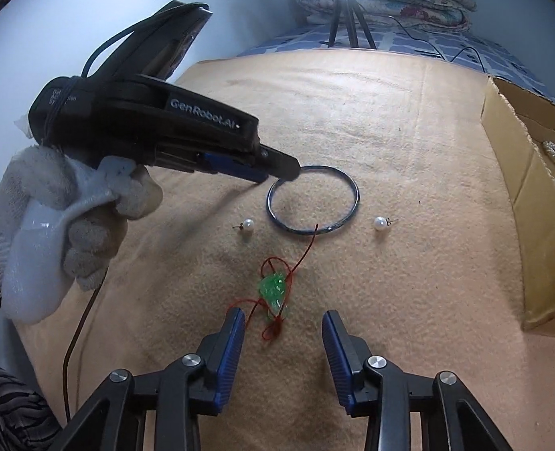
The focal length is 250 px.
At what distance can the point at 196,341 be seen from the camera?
14.0 centimetres

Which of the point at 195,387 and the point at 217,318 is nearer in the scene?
the point at 195,387

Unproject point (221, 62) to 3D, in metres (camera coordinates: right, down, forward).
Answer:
(-0.142, -0.426, 0.530)

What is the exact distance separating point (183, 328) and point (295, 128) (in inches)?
8.50

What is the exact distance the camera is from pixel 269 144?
9.56 inches

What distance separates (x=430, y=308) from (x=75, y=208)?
0.647 feet

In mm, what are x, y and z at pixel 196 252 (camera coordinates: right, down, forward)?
(-63, 20, 183)

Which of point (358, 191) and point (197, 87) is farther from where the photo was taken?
point (197, 87)

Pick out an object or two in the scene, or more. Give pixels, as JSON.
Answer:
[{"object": "tripod", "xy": [350, 25]}, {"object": "open cardboard box", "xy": [534, 219]}, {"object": "dark blue bangle", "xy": [352, 194]}]

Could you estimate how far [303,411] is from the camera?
0.332 feet

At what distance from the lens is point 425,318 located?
4.45 inches

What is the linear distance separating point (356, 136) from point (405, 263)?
138mm

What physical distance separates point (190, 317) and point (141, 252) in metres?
0.09

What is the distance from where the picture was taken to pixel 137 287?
0.590 feet

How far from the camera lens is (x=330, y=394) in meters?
0.10

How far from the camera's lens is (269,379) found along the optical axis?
116mm

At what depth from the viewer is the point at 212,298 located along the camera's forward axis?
155 millimetres
